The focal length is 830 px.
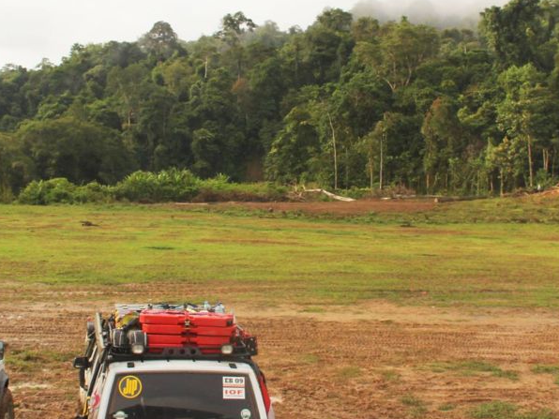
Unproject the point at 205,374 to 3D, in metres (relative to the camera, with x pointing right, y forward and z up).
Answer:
(-0.67, 7.63, -1.51)

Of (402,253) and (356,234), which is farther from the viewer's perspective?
(356,234)

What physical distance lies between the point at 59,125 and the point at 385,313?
61.7m

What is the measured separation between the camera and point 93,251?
97.7ft

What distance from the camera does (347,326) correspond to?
17961 millimetres

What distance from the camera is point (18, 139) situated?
74034 mm

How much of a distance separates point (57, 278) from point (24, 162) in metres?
50.8

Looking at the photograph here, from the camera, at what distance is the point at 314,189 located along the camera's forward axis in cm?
6850

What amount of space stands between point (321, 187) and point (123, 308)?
218 feet

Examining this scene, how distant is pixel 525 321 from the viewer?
1903 cm

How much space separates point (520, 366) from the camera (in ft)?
48.7

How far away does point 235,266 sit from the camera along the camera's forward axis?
1033 inches

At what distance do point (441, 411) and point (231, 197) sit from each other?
169ft

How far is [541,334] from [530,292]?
529 cm

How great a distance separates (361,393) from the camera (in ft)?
42.1

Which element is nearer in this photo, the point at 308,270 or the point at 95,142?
the point at 308,270

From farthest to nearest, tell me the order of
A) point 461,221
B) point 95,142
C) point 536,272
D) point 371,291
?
point 95,142, point 461,221, point 536,272, point 371,291

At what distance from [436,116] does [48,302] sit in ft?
181

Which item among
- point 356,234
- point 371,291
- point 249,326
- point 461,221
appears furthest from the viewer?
point 461,221

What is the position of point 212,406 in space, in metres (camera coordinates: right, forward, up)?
(-0.60, 7.47, -1.76)

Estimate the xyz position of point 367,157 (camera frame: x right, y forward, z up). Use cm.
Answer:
(818, 7738, 491)

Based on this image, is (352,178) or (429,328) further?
(352,178)

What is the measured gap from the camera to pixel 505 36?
78.6 m
